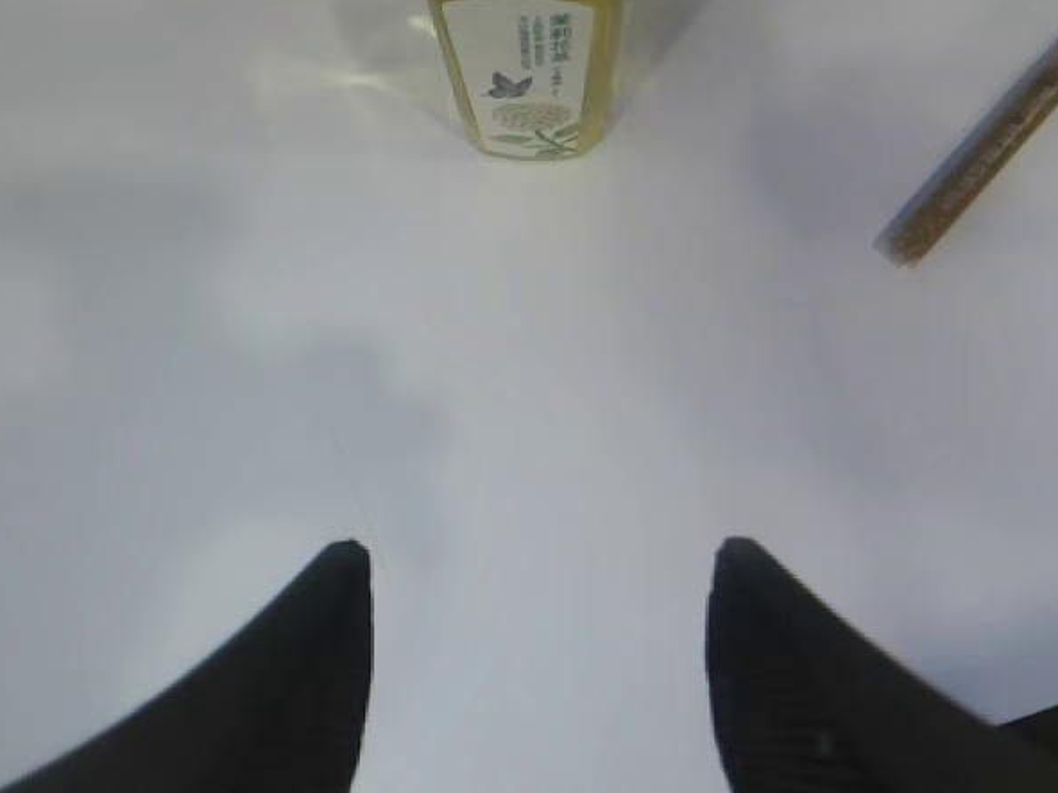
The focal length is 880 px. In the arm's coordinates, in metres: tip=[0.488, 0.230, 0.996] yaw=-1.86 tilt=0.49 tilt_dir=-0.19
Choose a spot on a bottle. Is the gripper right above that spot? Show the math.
Bottle: at (527, 34)
Spot straight below the gripper: (558, 518)
Error right in the picture: about -0.009 m
Error up in the picture: about 0.145 m
Picture right, in the arm's axes = (cos(yaw), sin(yaw)) = (cos(-1.86), sin(-1.86)) = (-0.285, -0.958)
Picture up, in the arm's axes = (-sin(yaw), cos(yaw)) = (0.958, -0.285)
Move = error right * picture right + error up * picture up = -0.009 * (-0.285, -0.958) + 0.145 * (0.958, -0.285) = (0.141, -0.033) m
Target = tip + move = (0.488, 0.230) + (0.141, -0.033) = (0.629, 0.197) m
Length of the move = sqrt(0.141^2 + (-0.033)^2) = 0.145 m
Lined up (within 0.02 m)? 0.145 >= 0.02, so no
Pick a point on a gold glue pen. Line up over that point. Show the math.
Gold glue pen: at (937, 210)
Spot straight below the gripper: (558, 518)
Error right in the picture: about 0.147 m
Error up in the picture: about 0.122 m
Picture right, in the arm's axes = (cos(yaw), sin(yaw)) = (cos(-1.86), sin(-1.86)) = (-0.285, -0.958)
Picture up, in the arm's axes = (-sin(yaw), cos(yaw)) = (0.958, -0.285)
Move = error right * picture right + error up * picture up = 0.147 * (-0.285, -0.958) + 0.122 * (0.958, -0.285) = (0.075, -0.176) m
Target = tip + move = (0.488, 0.230) + (0.075, -0.176) = (0.563, 0.054) m
Length of the move = sqrt(0.075^2 + (-0.176)^2) = 0.191 m
Lined up already (within 0.02 m)? 0.191 >= 0.02, so no
